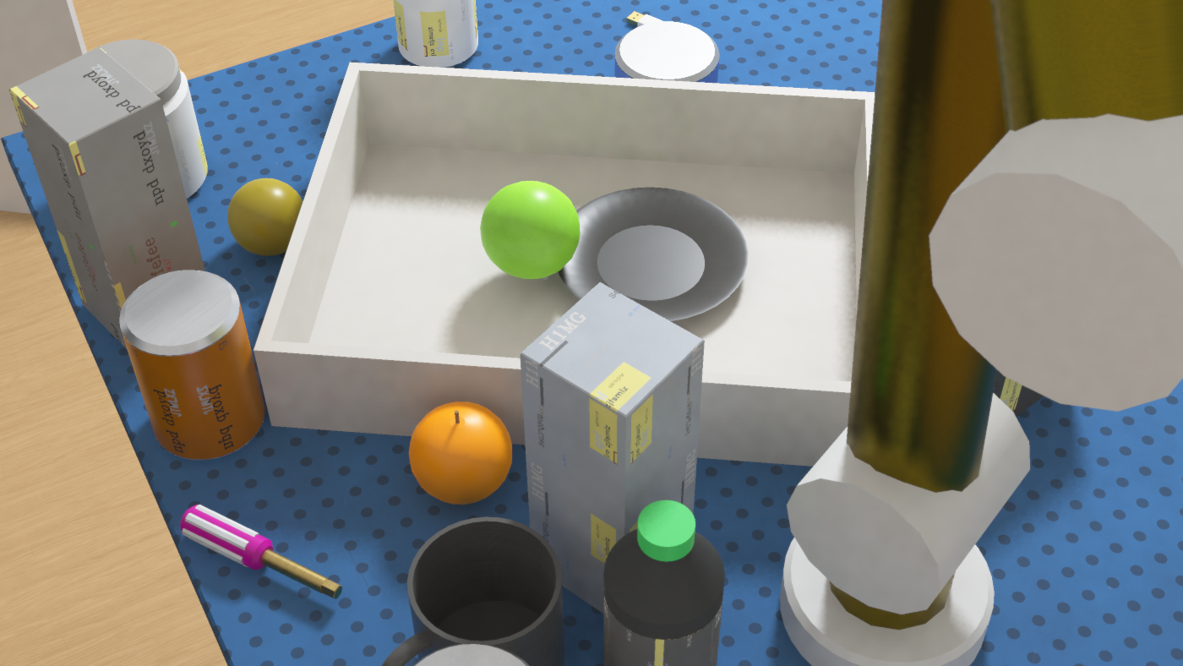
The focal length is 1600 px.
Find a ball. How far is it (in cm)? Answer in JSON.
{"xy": [264, 215], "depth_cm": 114.2}
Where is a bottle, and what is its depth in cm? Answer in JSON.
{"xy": [662, 592], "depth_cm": 83.8}
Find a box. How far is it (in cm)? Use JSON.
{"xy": [607, 428], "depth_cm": 83.6}
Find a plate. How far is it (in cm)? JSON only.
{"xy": [658, 251], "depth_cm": 117.3}
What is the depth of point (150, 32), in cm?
286.3
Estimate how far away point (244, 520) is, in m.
1.017
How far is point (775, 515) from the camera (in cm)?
101.7
